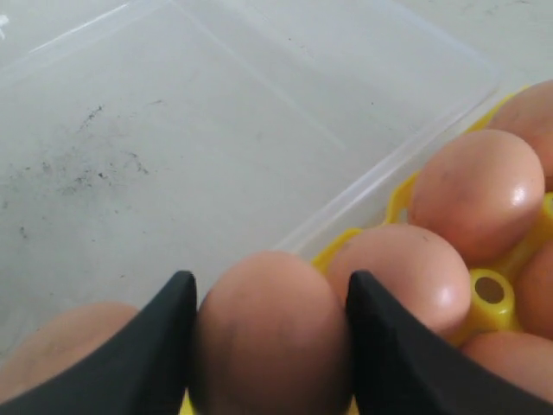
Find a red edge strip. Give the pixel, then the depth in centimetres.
Red edge strip not found.
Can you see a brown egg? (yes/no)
Yes.
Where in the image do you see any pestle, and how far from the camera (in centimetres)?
Can't see any pestle.
